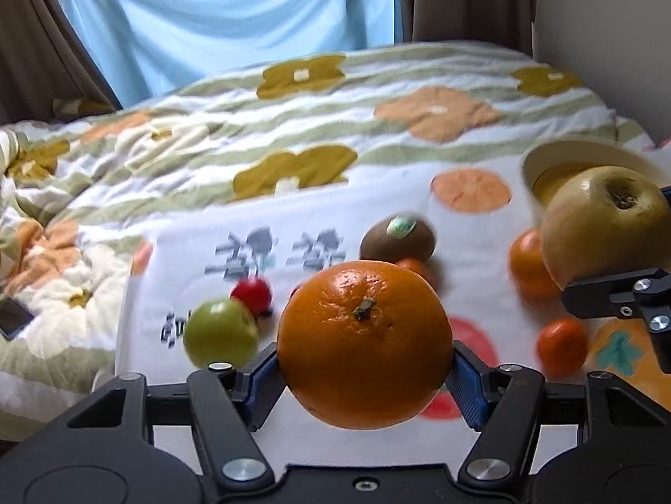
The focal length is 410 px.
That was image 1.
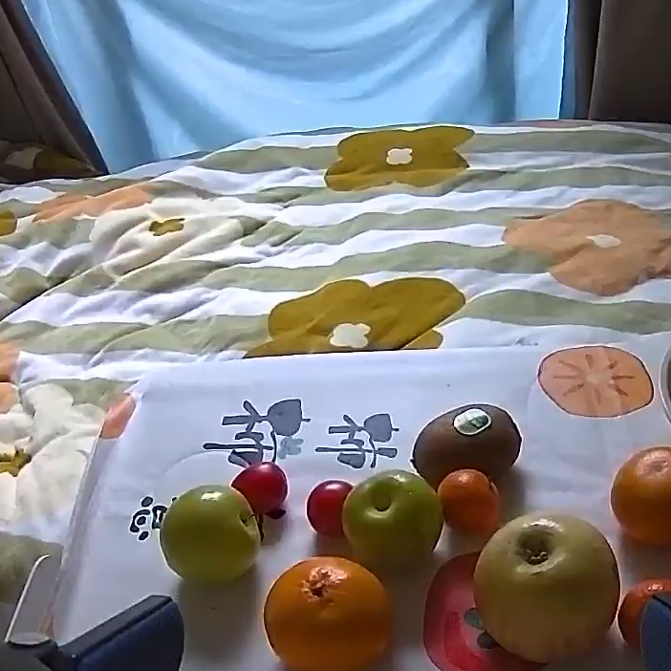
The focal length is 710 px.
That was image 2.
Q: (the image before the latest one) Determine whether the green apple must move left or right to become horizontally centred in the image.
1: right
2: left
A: 1: right
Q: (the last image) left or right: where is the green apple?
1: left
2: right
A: 2: right
